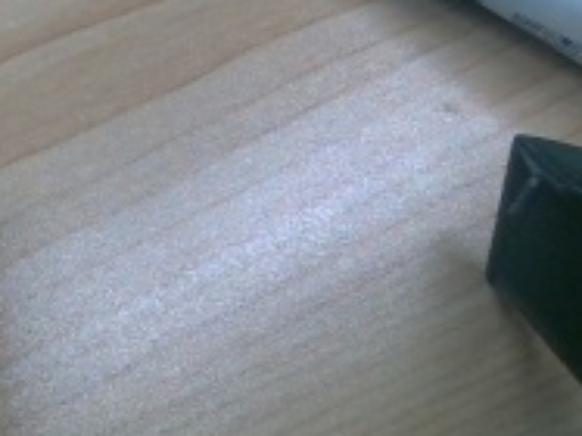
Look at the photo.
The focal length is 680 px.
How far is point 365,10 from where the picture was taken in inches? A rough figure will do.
5

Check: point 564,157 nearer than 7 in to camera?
yes

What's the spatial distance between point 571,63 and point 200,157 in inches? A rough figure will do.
3

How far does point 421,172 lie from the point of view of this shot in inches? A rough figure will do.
5

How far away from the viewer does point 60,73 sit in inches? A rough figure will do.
4

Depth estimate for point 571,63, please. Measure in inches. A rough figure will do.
5

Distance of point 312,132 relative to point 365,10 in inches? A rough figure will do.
1

